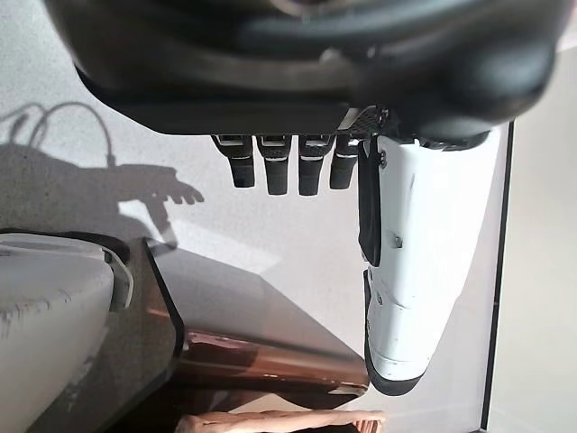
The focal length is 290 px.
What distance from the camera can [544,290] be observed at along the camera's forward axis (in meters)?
1.563

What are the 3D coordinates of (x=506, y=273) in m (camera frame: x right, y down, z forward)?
(1.267, 0.367, 1.763)

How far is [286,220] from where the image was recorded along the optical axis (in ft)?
2.465

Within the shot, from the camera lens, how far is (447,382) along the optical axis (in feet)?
4.732

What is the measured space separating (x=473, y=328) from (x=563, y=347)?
384 millimetres

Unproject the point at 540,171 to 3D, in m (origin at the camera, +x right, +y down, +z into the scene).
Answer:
(1.423, -0.240, 1.696)

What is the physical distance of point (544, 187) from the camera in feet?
5.463

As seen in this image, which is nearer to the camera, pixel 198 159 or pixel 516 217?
pixel 198 159

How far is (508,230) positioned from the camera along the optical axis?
180.8 cm

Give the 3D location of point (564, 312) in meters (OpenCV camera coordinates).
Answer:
(1.344, 0.498, 1.452)

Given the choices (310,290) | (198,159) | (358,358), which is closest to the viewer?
(358,358)

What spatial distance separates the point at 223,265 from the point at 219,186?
0.170m

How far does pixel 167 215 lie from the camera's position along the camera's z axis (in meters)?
0.566

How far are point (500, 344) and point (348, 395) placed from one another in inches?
71.16

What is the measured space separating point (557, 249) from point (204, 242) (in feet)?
6.022

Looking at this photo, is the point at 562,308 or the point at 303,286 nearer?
the point at 303,286

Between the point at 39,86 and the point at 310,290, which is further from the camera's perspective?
the point at 310,290

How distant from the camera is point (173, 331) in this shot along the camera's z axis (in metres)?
0.251

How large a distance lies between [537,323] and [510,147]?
1.081 metres

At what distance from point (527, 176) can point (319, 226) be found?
1.651 metres

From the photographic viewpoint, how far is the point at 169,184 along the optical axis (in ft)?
1.852

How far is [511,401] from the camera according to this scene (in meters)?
1.572

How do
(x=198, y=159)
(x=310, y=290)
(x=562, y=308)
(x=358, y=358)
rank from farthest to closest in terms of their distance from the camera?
(x=562, y=308)
(x=310, y=290)
(x=198, y=159)
(x=358, y=358)
